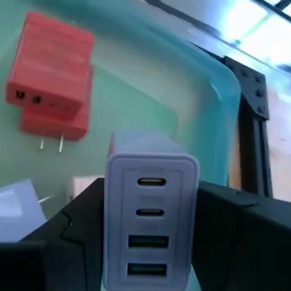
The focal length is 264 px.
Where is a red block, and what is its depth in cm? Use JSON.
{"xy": [48, 77], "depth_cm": 15.9}
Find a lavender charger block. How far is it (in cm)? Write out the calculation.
Pixel: (150, 191)
Endpoints: (104, 210), (194, 212)
Apparent size = √((194 - 104)² + (212 - 210)²) = 90 px
Physical size ≈ 2.7 cm
Distance = focal length × physical size / apparent size = 264 × 2.7 / 90 = 7.9 cm
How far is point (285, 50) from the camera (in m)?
2.097
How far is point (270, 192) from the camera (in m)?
0.252
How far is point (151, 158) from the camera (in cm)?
7.8
